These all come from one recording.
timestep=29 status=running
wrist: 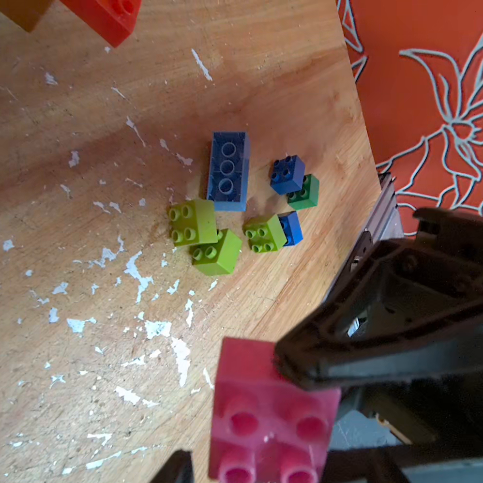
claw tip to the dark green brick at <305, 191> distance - 0.329 m
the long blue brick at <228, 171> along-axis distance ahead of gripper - 0.245 m
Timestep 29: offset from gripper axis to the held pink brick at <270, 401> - 0.002 m left / 0.020 m up
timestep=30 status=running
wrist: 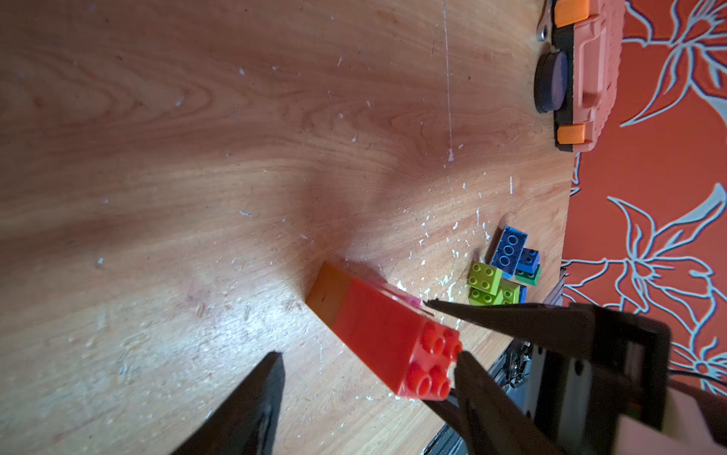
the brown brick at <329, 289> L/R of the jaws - Left
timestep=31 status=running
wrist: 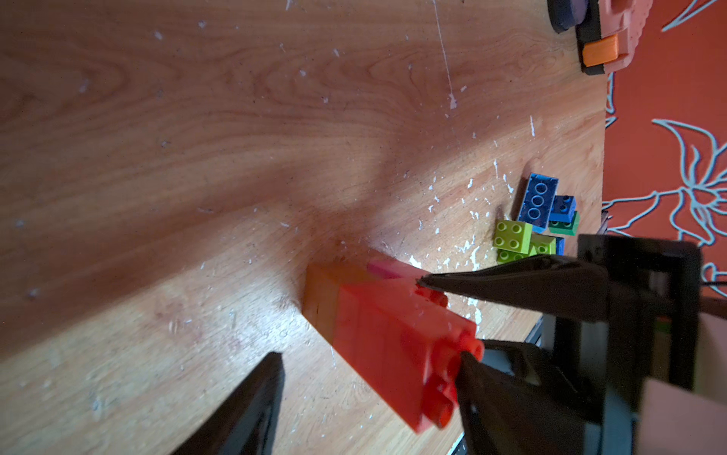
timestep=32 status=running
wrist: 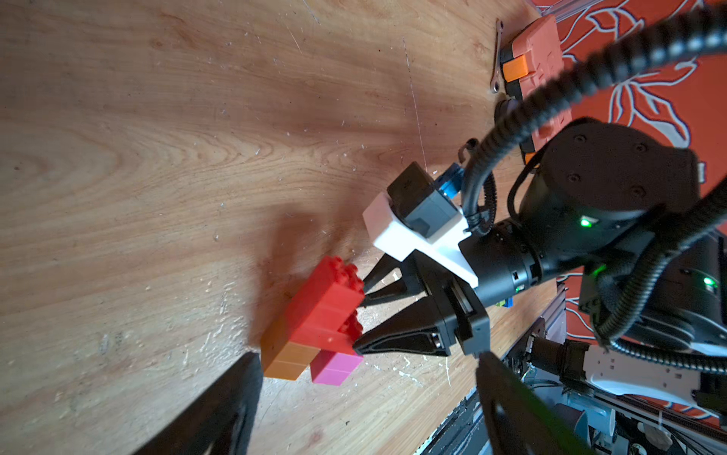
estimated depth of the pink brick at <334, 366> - 0.223 m
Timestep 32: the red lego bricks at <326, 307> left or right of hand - Left
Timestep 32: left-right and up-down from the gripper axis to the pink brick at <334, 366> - 0.029 m left / 0.120 m down
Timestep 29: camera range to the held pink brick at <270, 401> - 0.089 m
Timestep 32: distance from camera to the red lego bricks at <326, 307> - 0.195 m
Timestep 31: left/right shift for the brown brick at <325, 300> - 0.024 m left
